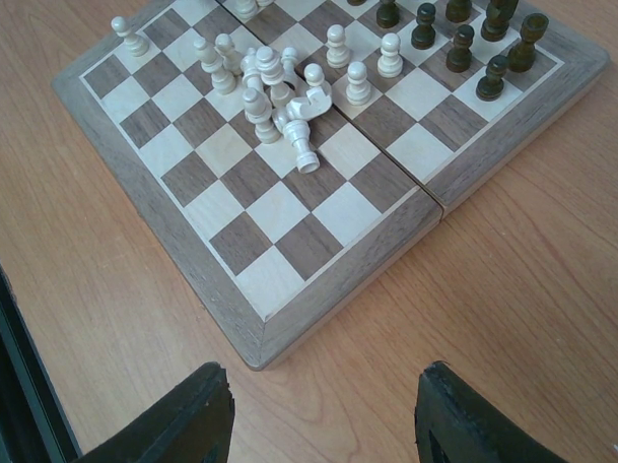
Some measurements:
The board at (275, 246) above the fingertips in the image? yes
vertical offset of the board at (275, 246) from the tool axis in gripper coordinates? 3.4 centimeters down
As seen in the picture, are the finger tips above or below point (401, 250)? below
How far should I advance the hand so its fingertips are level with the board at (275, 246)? about 14.4 centimeters
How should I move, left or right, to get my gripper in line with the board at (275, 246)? left
